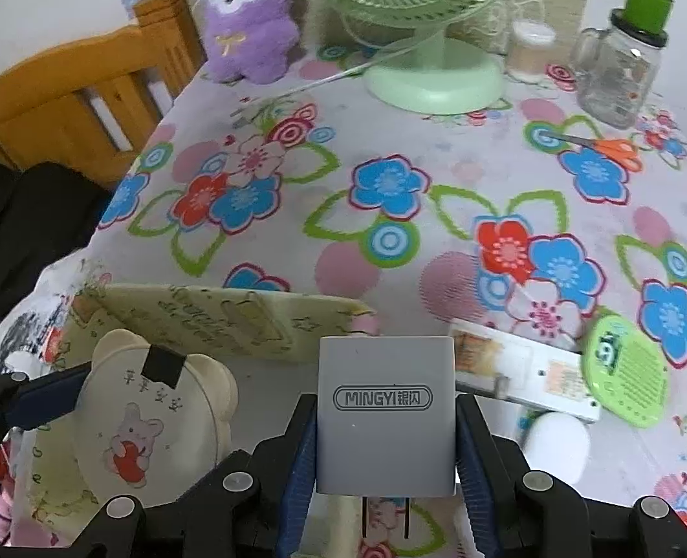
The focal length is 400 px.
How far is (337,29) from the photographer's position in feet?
1.656

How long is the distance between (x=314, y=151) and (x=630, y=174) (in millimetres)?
346

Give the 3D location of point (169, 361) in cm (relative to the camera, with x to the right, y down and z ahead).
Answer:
(-6.8, 3.1, 14.2)

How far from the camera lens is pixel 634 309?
270mm

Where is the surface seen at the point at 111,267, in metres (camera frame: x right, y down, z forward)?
(-0.241, -0.016, 0.362)

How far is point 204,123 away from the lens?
457 mm

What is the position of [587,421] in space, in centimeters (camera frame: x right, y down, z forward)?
(16.7, 9.7, 22.4)

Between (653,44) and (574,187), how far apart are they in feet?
0.655

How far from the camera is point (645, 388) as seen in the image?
0.733 feet

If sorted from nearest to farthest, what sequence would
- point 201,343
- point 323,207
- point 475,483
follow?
1. point 475,483
2. point 201,343
3. point 323,207

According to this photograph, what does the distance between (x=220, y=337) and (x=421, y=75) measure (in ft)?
1.201

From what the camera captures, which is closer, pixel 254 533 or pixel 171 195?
pixel 254 533

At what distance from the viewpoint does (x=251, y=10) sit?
402mm

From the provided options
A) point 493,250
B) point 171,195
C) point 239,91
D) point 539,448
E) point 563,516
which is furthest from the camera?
point 239,91

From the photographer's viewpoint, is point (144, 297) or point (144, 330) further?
point (144, 330)

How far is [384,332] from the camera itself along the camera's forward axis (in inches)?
11.43

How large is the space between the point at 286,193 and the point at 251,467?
31.7cm

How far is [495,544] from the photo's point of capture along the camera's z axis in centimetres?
5.9

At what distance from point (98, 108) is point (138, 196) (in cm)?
46.2

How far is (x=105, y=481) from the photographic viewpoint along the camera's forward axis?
12.6 centimetres

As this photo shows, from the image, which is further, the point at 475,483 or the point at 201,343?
the point at 201,343

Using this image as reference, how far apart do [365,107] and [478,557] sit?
0.441m

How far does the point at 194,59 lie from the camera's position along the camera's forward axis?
531 mm
